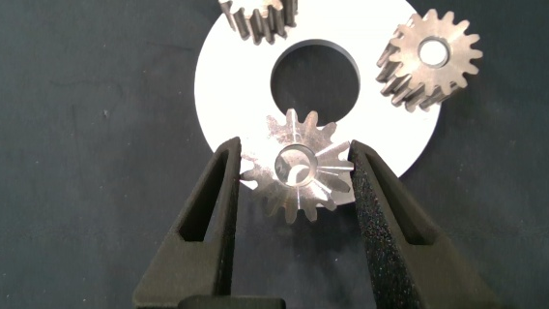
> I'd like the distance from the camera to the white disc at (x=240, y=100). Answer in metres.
Depth: 0.182 metres.
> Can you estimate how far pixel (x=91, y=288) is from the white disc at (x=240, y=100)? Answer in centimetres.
~14.2 centimetres
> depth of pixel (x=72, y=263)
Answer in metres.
The camera is 0.183 metres from pixel (x=72, y=263).
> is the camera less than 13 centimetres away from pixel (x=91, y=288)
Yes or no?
no
